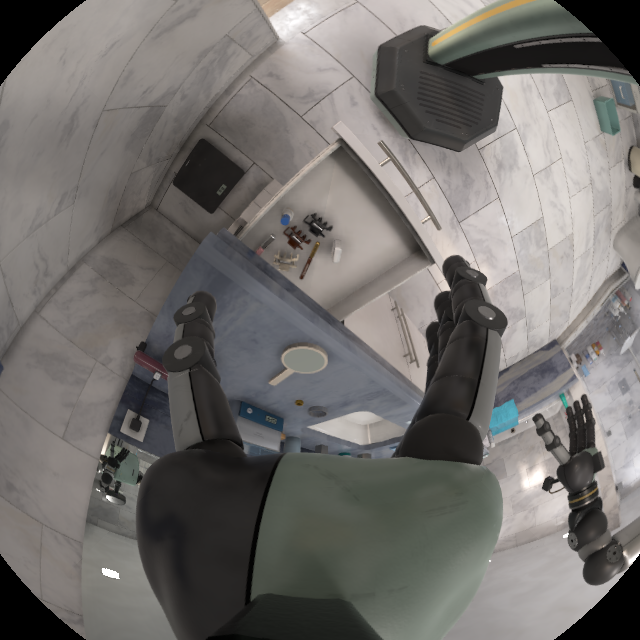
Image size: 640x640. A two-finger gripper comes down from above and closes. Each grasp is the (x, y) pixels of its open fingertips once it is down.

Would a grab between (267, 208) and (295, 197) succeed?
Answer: No

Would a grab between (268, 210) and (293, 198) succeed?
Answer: No

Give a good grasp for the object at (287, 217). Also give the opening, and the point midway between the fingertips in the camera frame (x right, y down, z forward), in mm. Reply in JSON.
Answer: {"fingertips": [[277, 211], [296, 218]], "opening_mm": 44, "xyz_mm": [-70, -224, 475]}

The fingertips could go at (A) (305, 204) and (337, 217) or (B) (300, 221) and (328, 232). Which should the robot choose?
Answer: B

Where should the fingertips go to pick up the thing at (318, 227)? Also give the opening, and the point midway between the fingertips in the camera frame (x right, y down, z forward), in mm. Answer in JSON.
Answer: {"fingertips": [[298, 217], [329, 231]], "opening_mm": 78, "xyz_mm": [-12, -215, 510]}

